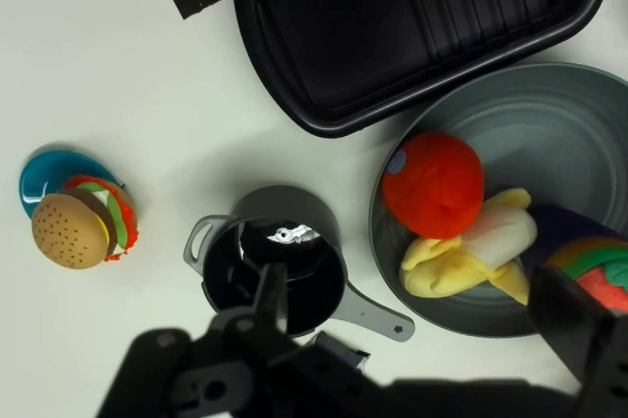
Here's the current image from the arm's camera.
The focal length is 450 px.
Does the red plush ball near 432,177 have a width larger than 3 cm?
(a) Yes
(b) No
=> (a)
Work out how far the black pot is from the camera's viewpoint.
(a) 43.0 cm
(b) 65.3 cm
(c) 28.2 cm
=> (a)
